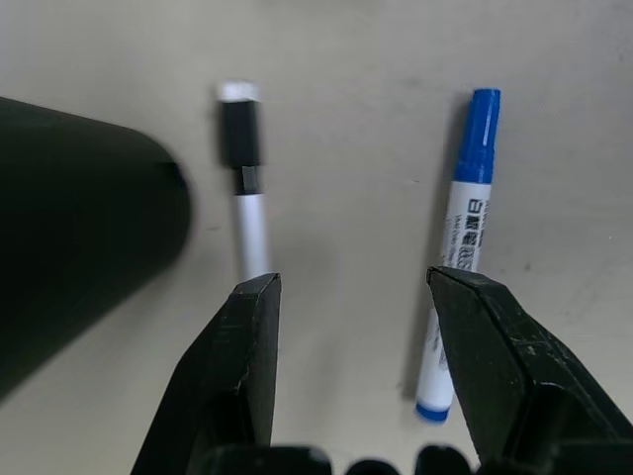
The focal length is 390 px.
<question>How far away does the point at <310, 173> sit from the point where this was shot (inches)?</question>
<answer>5.7 inches</answer>
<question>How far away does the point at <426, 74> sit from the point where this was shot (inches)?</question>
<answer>5.3 inches</answer>
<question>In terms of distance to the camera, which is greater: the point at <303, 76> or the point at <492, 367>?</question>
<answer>the point at <303, 76></answer>
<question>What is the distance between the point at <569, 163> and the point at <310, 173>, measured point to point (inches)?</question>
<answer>3.7 inches</answer>
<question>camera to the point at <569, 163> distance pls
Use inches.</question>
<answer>5.5 inches</answer>
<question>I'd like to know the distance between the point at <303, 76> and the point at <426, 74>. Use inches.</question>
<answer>1.7 inches</answer>
